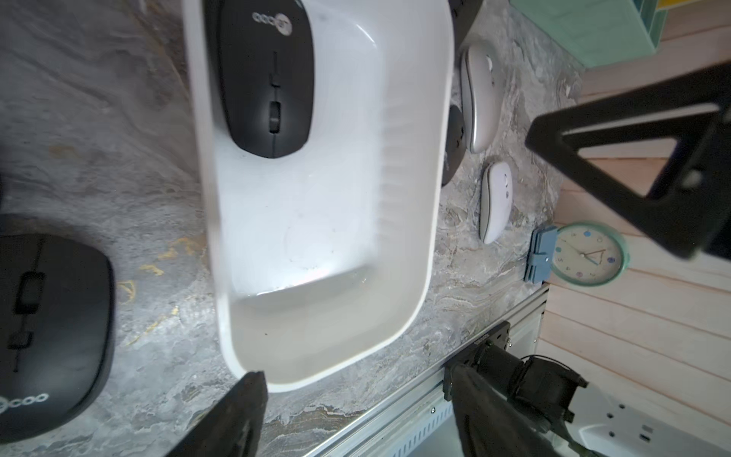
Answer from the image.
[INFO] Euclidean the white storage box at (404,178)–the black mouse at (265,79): 0.13 m
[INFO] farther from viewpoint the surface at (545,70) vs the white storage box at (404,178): The surface at (545,70)
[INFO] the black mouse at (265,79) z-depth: 0.14 m
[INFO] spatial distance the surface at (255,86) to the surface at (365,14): 0.11 m
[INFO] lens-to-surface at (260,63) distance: 0.14 m
